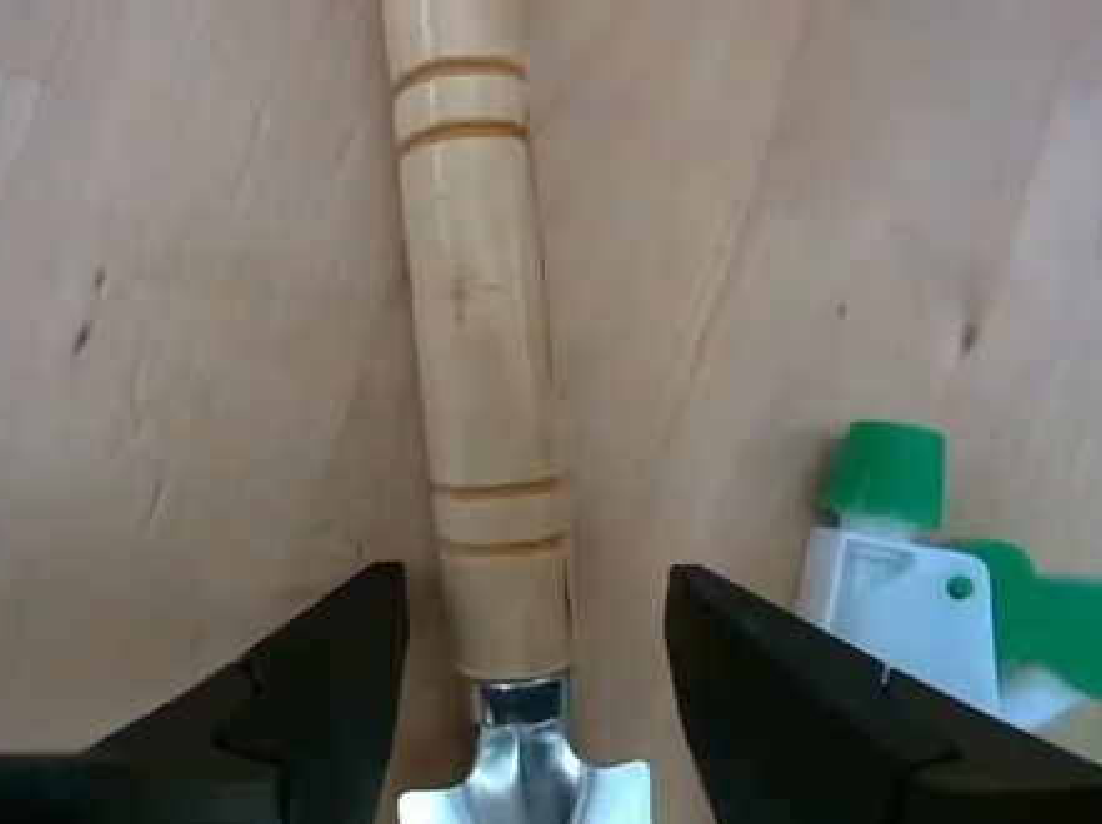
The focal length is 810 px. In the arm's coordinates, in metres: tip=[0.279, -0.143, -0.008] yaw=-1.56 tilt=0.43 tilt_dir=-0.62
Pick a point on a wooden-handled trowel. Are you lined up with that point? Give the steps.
Wooden-handled trowel: pixel (483, 375)
Where the gripper would land: (532, 598)
Gap right in the image: about -0.010 m
Gap up in the image: about 0.028 m
Image right, in the arm's axes = (cos(yaw), sin(yaw)) = (cos(-1.56), sin(-1.56)) = (0.011, -1.000)
Image up, in the arm's axes = (-sin(yaw), cos(yaw)) = (1.000, 0.011)
Move = gap right * image right + gap up * image up = -0.010 * (0.011, -1.000) + 0.028 * (1.000, 0.011) = (0.028, 0.010) m
New position = tip + move = (0.279, -0.143) + (0.028, 0.010) = (0.307, -0.133) m
Length of the move = sqrt(0.028^2 + 0.010^2) = 0.030 m
Lined up (within 0.02 m)? 0.030 >= 0.02, so no
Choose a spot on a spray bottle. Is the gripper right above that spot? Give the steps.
Spray bottle: pixel (973, 613)
Where the gripper would land: (532, 598)
Gap right in the image: about 0.060 m
Gap up in the image: about -0.003 m
Image right, in the arm's axes = (cos(yaw), sin(yaw)) = (cos(-1.56), sin(-1.56)) = (0.011, -1.000)
Image up, in the arm's axes = (-sin(yaw), cos(yaw)) = (1.000, 0.011)
Move = gap right * image right + gap up * image up = 0.060 * (0.011, -1.000) + (-0.003) * (1.000, 0.011) = (-0.002, -0.060) m
New position = tip + move = (0.279, -0.143) + (-0.002, -0.060) = (0.277, -0.203) m
Length of the move = sqrt((-0.002)^2 + (-0.060)^2) = 0.060 m
Lined up (within 0.02 m)? 0.060 >= 0.02, so no
